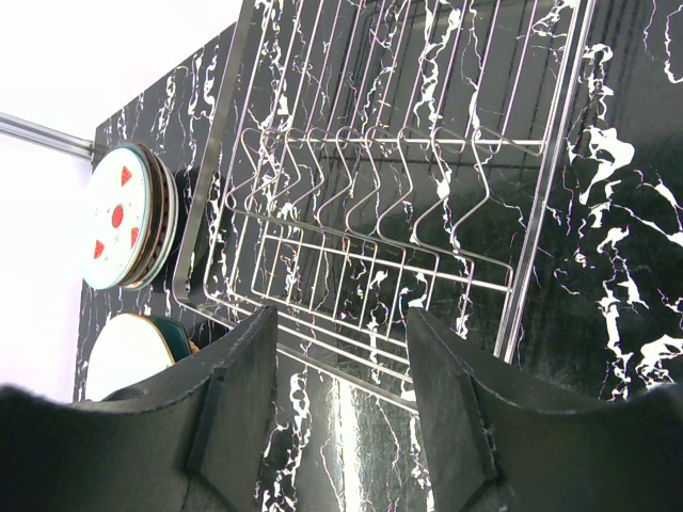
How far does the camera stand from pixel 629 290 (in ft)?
0.907

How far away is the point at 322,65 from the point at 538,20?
0.773 ft

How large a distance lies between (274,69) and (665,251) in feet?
1.527

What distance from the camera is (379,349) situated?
1.256ft

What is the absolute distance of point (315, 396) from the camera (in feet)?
1.370

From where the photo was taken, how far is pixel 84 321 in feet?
2.451

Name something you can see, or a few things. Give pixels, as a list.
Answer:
- silver wire dish rack (374,161)

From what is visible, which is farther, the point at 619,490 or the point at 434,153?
the point at 434,153

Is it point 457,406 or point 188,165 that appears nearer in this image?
point 457,406

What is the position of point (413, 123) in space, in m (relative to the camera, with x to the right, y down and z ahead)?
(0.065, -0.131, 0.397)

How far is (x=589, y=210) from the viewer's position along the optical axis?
29.7 centimetres

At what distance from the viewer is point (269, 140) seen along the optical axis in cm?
51.9

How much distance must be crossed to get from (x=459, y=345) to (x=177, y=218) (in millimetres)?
542

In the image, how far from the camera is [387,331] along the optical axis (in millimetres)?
380

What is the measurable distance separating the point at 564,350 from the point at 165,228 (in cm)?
49.0

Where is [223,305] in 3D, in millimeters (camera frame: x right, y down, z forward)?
(-152, 56, 521)

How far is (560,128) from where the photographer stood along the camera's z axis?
318mm

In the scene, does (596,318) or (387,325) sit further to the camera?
(387,325)
